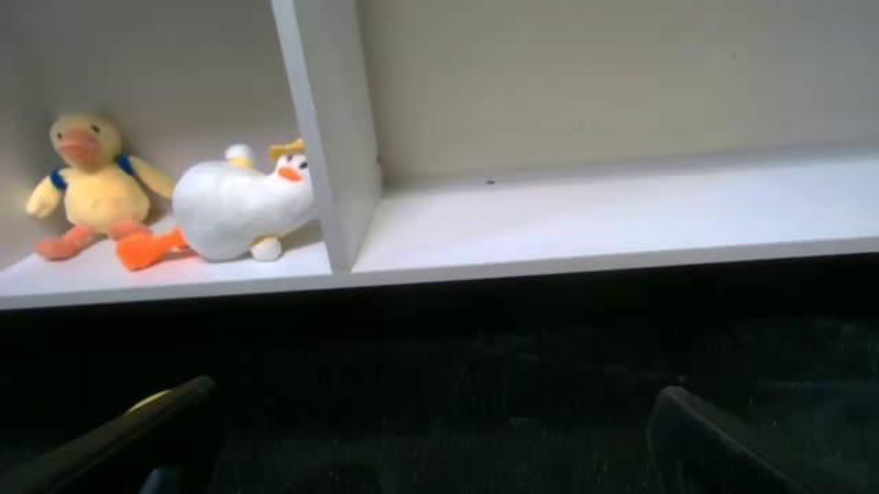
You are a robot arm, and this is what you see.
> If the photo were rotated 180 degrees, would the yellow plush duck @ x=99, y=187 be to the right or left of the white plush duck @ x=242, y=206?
Right.
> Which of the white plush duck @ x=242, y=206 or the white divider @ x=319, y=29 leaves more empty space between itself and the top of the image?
The white plush duck.
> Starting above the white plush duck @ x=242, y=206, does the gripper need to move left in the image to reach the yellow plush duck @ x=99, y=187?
Yes.
